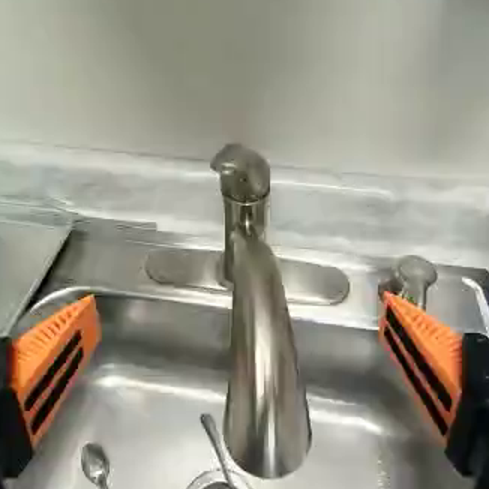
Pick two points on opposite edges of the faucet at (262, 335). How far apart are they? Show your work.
Real span ≈ 23.5 cm
Edge pixels: (254, 152), (269, 477)
Span in the image = sqrt((269 - 254)^2 + (477 - 152)^2) = 325 px
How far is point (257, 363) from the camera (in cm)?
20.0
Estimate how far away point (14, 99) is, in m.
0.444
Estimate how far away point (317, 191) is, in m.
0.447
